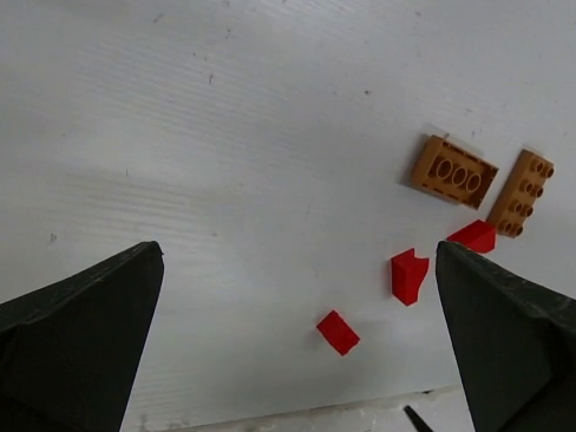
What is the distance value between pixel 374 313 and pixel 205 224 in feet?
0.484

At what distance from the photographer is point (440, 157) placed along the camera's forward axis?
0.272m

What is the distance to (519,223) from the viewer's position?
0.339 m

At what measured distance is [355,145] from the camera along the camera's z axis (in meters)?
0.250

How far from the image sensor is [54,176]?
188mm

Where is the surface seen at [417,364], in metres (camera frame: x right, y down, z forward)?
(0.104, 0.119, 0.368)

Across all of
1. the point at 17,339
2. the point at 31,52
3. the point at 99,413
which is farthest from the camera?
the point at 31,52

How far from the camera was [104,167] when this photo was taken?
7.66 inches

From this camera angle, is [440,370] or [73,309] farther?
[440,370]

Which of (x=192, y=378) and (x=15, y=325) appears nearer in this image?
(x=15, y=325)

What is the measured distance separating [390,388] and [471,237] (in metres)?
0.139

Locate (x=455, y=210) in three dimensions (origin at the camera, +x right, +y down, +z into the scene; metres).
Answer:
(0.115, -0.004, 0.312)

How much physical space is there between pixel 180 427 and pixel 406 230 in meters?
0.182

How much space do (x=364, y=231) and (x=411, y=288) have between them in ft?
0.183

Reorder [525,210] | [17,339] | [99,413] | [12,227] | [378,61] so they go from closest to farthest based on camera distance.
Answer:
[17,339]
[99,413]
[12,227]
[378,61]
[525,210]

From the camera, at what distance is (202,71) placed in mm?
196

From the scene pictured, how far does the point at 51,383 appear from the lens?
0.093m

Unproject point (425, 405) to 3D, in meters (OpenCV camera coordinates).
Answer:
(0.119, 0.163, 0.394)

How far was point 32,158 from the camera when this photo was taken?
181mm

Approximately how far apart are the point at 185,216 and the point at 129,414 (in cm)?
11.7

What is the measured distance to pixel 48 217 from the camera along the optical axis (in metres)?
0.193

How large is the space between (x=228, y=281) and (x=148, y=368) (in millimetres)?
61
